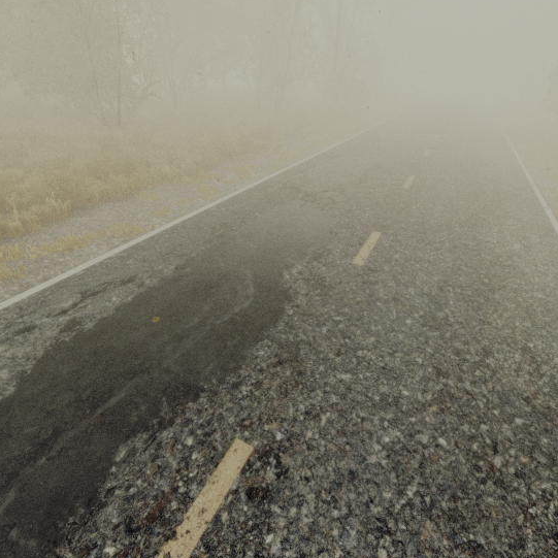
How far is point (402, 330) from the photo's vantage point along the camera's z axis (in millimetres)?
4117

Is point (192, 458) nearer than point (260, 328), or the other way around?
point (192, 458)

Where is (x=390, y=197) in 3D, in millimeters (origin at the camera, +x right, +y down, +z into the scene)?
(2830, -2069, 8419)

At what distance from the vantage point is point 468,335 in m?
4.16

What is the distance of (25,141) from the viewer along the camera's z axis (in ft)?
33.9

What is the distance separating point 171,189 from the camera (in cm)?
859

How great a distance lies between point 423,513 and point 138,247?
5.21 meters

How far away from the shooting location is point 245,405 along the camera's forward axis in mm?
3039

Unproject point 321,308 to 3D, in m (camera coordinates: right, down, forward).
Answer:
(0.56, 0.40, 4.34)

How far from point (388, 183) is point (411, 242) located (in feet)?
12.8

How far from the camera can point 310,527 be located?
2276mm

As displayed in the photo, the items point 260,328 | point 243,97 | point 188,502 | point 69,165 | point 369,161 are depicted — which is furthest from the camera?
point 243,97

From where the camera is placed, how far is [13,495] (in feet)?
7.58

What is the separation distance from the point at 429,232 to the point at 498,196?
4359mm

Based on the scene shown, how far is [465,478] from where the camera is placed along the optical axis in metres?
2.66

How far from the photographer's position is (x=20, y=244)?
5.71 metres

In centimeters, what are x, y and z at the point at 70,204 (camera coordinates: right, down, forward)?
(-445, -158, 705)

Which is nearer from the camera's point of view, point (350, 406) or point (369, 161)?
point (350, 406)

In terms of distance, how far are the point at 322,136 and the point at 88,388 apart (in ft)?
53.2

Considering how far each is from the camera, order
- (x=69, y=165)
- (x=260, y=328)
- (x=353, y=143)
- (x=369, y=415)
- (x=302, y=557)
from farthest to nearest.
1. (x=353, y=143)
2. (x=69, y=165)
3. (x=260, y=328)
4. (x=369, y=415)
5. (x=302, y=557)
